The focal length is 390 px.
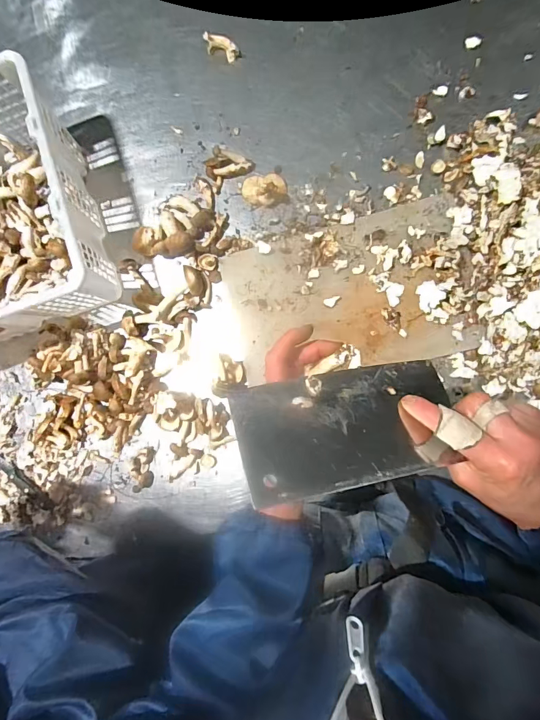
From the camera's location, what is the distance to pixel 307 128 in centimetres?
67.2

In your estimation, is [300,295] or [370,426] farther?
[300,295]

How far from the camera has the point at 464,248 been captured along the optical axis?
620 millimetres

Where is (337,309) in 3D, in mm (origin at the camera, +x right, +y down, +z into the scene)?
(110, -82, 628)

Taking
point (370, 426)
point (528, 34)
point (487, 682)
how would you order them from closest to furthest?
point (487, 682) → point (370, 426) → point (528, 34)

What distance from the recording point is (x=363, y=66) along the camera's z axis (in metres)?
0.663

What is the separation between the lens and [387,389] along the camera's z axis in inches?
13.09

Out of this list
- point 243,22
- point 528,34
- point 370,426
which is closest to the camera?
point 370,426

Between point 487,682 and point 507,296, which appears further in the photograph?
point 507,296

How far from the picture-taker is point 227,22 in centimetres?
70.7

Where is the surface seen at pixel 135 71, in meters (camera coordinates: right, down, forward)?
(-0.256, -0.547, 0.731)

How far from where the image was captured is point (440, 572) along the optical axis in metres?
0.359

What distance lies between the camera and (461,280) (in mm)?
616

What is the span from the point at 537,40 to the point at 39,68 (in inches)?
35.27

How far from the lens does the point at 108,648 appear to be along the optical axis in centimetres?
37.2

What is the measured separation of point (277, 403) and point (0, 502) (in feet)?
2.119

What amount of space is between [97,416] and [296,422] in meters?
0.467

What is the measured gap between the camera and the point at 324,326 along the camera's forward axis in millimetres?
634

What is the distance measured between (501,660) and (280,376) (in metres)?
0.233

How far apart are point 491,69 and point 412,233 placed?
1.015 ft

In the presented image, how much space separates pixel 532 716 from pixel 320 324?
503 millimetres

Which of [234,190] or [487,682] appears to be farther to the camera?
[234,190]

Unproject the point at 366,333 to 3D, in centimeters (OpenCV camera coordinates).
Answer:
(15.6, -4.3, 62.3)
